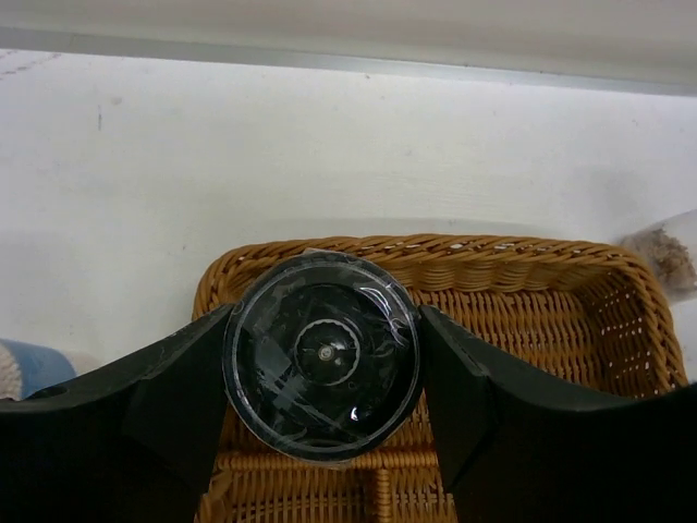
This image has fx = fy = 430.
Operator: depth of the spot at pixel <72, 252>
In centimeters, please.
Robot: 31.1 centimeters
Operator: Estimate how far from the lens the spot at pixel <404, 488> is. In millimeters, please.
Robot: 81 millimeters
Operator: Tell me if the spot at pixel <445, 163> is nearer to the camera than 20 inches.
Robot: yes
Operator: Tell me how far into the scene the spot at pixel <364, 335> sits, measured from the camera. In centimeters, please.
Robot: 12.1 centimeters
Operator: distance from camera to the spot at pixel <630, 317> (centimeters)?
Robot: 28.1 centimeters
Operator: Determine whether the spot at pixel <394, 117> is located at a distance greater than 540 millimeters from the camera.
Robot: no
